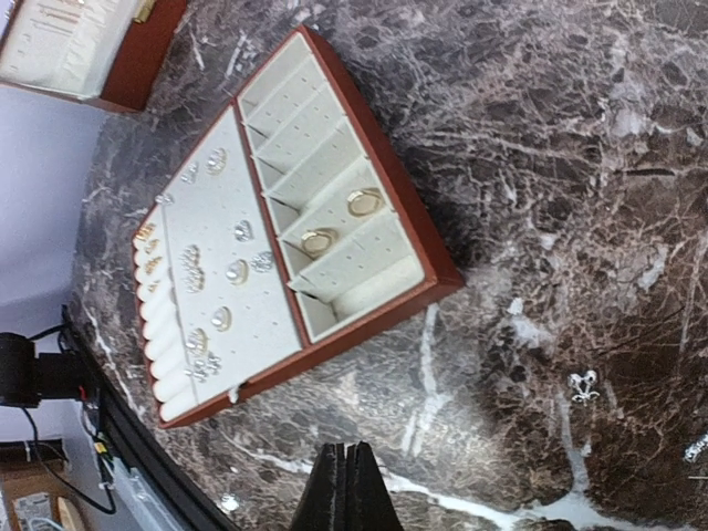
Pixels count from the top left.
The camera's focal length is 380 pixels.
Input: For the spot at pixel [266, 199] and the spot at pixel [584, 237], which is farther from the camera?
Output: The spot at pixel [266, 199]
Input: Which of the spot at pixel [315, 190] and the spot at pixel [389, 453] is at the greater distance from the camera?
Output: The spot at pixel [315, 190]
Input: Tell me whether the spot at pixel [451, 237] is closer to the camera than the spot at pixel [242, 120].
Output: Yes
